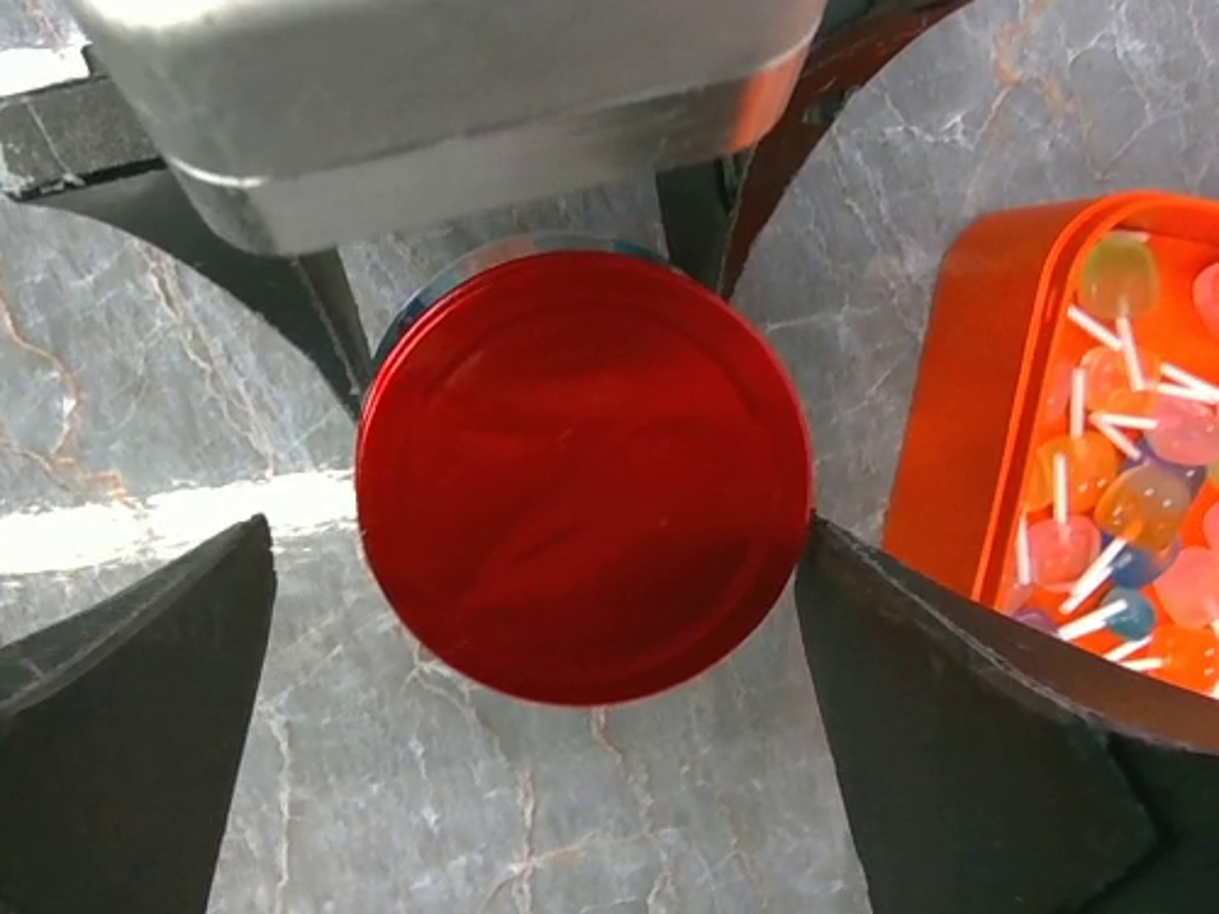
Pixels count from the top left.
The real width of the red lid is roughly 2.4 inches.
